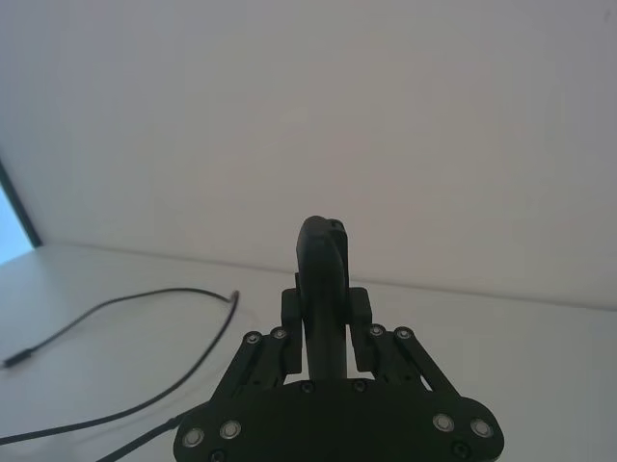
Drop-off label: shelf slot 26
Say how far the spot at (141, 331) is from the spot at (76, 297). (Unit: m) 0.202
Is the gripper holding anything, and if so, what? A dark, elongated object with a rounded top
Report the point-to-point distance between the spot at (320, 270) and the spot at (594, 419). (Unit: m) 0.305
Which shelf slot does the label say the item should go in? It should go in shelf slot 26.
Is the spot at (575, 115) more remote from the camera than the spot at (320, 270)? yes
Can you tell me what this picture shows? A black robot gripper holds a dark, rounded object upright in front of a plain pale background, with dark cable lying on the light surface to the left.
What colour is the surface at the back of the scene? It is a pale, whitish grey.
